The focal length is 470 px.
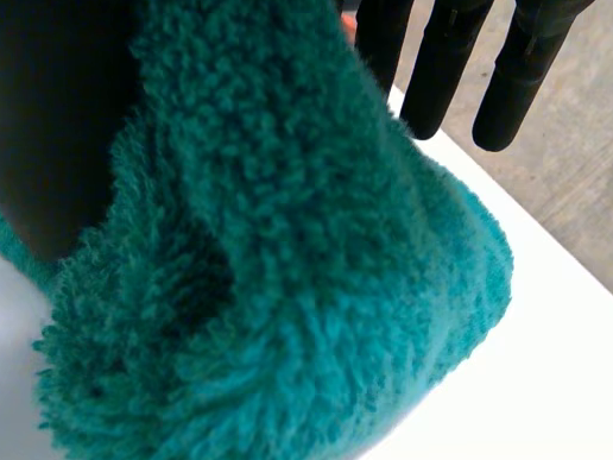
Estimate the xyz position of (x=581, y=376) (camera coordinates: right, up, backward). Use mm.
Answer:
(159, -85, -269)

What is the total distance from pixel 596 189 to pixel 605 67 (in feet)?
0.510

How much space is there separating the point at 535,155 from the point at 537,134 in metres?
0.028

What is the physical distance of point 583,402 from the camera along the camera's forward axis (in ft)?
0.792

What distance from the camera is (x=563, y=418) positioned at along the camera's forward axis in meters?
0.213

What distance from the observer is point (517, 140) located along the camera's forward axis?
643 millimetres

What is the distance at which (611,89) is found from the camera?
0.570 m

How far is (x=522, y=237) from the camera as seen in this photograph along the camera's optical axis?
476mm

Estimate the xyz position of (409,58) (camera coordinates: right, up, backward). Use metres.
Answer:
(0.170, 0.283, -0.765)

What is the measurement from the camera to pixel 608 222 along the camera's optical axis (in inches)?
22.27

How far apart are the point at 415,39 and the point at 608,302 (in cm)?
49.1

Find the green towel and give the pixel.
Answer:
(291, 294)

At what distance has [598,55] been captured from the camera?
1.910 ft

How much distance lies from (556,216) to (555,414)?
46.0cm

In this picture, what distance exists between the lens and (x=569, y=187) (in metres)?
0.597
